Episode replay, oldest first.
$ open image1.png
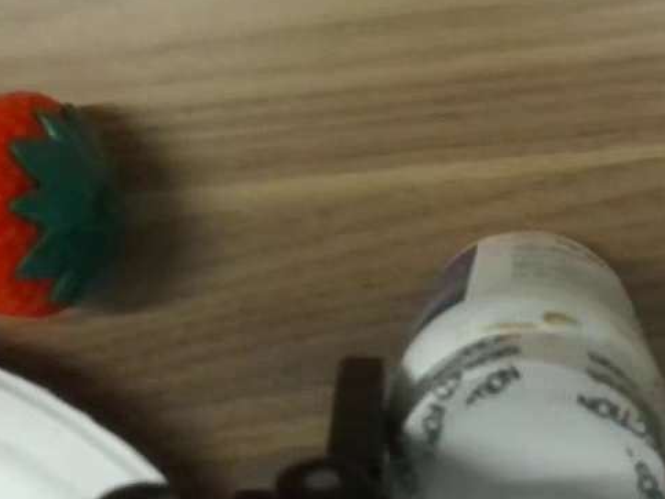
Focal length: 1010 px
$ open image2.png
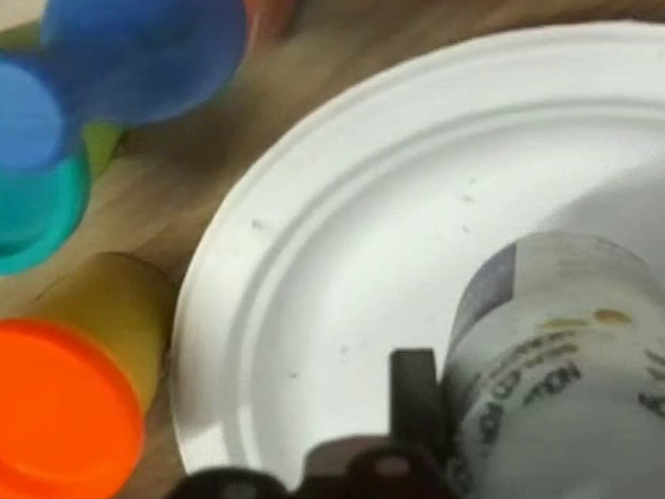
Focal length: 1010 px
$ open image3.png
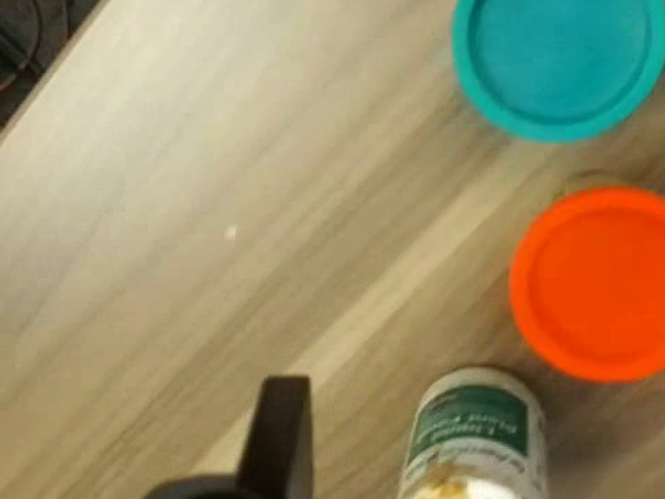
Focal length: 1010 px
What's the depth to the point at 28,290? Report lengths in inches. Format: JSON {"estimate_in": 13.5}
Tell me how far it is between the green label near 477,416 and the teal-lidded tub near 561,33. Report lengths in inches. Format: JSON {"estimate_in": 4.3}
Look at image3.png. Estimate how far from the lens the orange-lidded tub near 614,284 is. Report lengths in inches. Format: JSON {"estimate_in": 10.0}
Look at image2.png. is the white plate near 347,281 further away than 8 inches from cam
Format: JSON {"estimate": true}
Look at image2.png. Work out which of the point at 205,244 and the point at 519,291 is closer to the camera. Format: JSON {"estimate": "point at 519,291"}
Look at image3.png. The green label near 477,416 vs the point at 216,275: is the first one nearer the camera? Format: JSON {"estimate": true}
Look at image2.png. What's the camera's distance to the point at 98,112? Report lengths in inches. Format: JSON {"estimate_in": 6.0}
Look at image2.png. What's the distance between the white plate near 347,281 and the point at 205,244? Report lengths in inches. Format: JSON {"estimate_in": 1.5}
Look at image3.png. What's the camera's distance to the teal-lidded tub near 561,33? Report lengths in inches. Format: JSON {"estimate_in": 9.5}
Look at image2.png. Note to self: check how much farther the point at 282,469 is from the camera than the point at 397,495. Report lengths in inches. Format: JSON {"estimate_in": 6.3}
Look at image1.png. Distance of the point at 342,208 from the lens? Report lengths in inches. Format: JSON {"estimate_in": 8.7}
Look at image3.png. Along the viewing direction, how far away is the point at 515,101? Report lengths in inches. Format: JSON {"estimate_in": 9.7}
